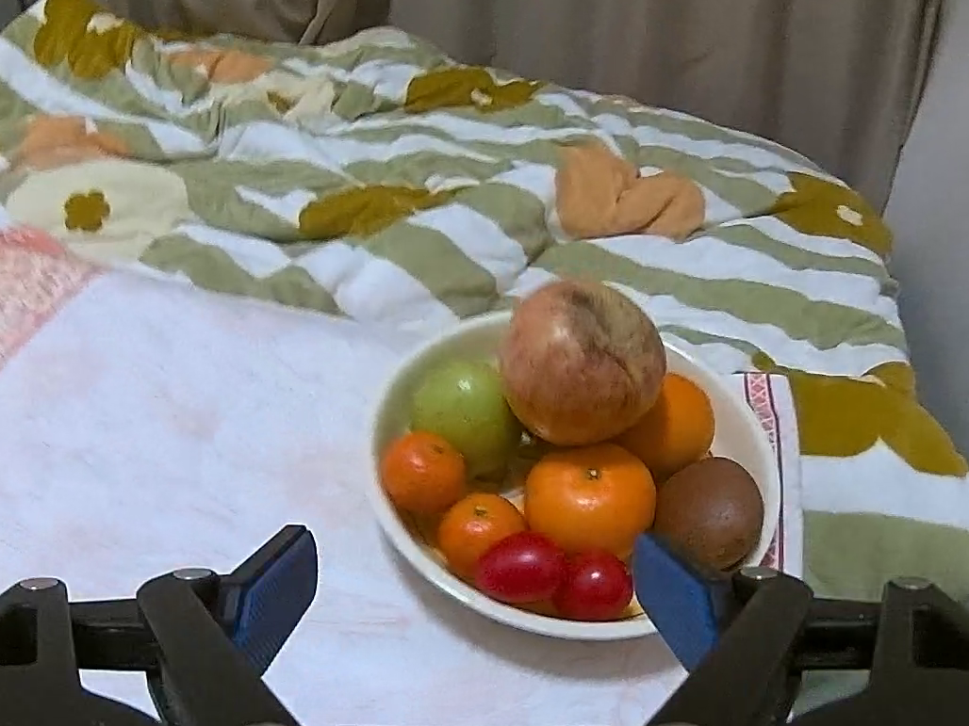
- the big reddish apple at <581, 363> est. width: 70 millimeters
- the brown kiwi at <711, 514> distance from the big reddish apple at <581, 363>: 87 millimeters
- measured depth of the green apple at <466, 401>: 319 millimeters
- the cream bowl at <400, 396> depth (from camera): 350 millimeters
